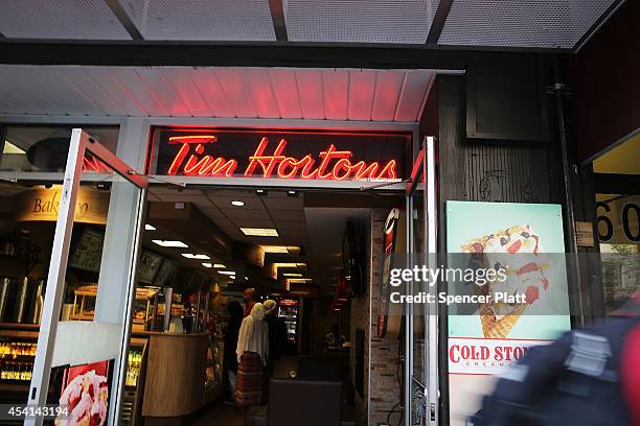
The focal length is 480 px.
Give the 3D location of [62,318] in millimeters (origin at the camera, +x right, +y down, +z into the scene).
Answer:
(-1517, 625, 2799)

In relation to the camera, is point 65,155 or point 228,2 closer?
point 228,2

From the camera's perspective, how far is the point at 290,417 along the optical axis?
4195 mm

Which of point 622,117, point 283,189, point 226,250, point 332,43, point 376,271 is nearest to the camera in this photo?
point 622,117

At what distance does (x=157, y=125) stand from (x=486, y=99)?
2.66 m

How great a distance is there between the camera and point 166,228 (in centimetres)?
787

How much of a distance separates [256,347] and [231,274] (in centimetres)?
817

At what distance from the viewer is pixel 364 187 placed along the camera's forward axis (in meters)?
3.74

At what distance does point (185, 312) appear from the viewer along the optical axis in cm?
778

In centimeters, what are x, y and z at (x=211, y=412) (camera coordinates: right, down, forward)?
(-165, 305, 725)

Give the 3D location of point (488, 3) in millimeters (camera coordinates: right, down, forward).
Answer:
(902, -1119, 2539)

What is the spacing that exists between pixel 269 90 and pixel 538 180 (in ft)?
6.49

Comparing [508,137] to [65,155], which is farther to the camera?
[65,155]

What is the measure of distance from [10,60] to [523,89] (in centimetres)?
350

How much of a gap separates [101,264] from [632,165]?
13.8ft

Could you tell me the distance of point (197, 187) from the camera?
3879mm

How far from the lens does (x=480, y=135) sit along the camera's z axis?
2.95m

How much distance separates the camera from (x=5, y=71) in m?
3.46

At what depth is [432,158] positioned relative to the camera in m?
2.72

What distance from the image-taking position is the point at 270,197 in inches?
252

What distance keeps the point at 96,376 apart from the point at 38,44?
7.56 ft

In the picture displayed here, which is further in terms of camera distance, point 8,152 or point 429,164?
point 8,152

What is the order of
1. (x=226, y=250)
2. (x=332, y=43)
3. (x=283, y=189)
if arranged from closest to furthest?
(x=332, y=43) < (x=283, y=189) < (x=226, y=250)
